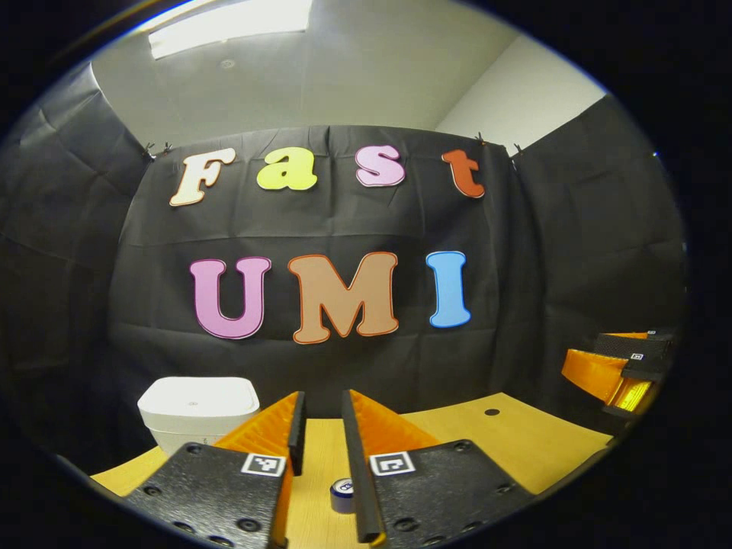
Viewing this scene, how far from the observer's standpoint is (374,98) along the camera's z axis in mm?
1539

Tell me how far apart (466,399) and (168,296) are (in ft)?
3.728

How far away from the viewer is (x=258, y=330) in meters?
0.650

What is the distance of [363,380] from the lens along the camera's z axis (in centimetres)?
69.0

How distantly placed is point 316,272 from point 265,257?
0.168m

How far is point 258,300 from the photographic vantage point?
0.658 m

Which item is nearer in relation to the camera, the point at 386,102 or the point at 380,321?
the point at 380,321

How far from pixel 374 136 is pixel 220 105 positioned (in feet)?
5.973

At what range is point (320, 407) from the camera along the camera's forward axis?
66.2 cm

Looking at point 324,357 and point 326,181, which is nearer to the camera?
point 324,357

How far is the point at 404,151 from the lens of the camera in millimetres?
799

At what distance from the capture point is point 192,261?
652 mm

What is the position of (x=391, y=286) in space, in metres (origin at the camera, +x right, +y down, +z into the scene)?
(0.077, 0.040, 0.715)

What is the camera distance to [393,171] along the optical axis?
773 millimetres

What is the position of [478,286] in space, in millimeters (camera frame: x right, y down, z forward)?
(381, 43, 749)

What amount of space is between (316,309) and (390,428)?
1.965ft

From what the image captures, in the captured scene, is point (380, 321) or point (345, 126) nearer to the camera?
point (380, 321)
